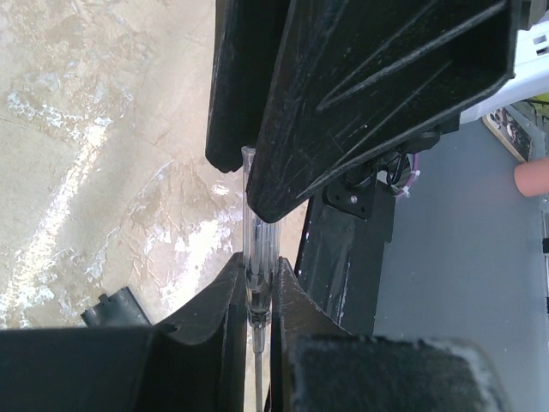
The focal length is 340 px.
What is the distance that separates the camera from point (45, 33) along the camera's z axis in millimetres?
290

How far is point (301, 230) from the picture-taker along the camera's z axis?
0.378 meters

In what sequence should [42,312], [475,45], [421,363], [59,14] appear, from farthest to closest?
[59,14]
[42,312]
[475,45]
[421,363]

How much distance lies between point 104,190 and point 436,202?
0.440 meters

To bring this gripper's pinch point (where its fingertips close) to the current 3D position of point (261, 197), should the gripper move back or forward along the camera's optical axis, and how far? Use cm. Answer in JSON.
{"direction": "back", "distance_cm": 5.3}

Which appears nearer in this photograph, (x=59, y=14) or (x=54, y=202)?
(x=54, y=202)

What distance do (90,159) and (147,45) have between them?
13.4cm

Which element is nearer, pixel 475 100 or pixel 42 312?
pixel 475 100

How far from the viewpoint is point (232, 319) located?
0.291 ft

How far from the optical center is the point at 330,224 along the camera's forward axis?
1.293ft

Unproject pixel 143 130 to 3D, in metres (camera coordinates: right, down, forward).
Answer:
(-0.129, -0.074, 0.314)

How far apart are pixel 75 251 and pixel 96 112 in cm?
12.3

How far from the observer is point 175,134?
0.329 meters

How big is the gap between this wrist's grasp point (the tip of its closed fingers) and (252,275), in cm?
2.8

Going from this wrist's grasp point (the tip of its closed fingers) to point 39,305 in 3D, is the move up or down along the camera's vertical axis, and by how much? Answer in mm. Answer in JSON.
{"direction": "down", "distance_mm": 47}

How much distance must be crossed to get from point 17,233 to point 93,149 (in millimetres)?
88

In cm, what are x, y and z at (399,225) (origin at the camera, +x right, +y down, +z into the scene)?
(16.0, 2.2, 44.7)

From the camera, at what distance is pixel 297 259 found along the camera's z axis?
36.7 cm

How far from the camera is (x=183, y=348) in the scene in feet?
0.142

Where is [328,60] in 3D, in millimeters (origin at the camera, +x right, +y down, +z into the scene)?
(11, -35, 78)

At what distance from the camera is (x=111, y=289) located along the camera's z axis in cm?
27.1

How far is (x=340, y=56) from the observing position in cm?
7.9

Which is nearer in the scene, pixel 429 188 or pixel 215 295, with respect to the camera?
pixel 215 295

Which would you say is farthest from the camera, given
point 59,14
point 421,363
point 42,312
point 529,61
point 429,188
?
point 429,188

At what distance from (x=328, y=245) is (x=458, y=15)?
1.047 feet

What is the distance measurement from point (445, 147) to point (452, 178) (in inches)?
2.06

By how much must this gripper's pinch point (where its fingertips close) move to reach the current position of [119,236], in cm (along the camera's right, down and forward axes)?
(-12.8, -0.1, 13.5)
